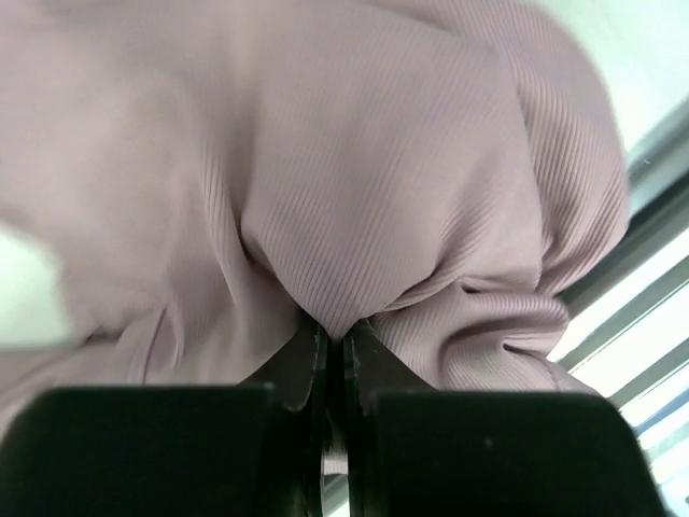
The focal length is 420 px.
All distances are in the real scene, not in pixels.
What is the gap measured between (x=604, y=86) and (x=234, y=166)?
0.426 ft

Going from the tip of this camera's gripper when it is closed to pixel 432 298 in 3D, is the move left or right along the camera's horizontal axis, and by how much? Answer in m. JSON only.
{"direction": "right", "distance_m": 0.029}

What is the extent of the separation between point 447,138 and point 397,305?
5.1cm

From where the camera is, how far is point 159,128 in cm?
13.5

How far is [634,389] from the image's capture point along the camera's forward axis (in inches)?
7.25

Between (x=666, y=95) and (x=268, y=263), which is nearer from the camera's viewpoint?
(x=268, y=263)

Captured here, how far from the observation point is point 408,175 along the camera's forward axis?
119 mm

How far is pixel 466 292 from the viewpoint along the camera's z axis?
0.138 metres

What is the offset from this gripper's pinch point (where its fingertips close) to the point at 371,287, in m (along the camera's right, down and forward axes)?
(0.009, -0.012, -0.029)

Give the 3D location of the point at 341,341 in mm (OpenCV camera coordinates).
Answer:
(-1, 21, 109)

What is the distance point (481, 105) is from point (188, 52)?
3.58 inches

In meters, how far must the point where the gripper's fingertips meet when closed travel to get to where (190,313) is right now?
0.054

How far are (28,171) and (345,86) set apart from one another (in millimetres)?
115

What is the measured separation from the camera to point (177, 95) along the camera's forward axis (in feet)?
0.429

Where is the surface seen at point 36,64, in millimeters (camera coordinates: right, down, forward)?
(-101, -65, 135)

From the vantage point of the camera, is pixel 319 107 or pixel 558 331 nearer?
pixel 319 107

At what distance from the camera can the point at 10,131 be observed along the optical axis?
0.465 ft

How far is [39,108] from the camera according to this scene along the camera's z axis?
0.455 feet

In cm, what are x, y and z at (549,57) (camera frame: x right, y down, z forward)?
(6.6, -6.6, 13.4)

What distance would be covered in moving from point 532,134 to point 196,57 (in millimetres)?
109

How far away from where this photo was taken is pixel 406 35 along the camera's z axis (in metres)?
0.123

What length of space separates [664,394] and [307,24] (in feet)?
0.687

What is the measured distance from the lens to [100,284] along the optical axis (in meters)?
0.158

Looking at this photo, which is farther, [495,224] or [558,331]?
[558,331]

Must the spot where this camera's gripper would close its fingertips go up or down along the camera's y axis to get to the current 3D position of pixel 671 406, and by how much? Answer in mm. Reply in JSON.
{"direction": "down", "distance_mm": 45}
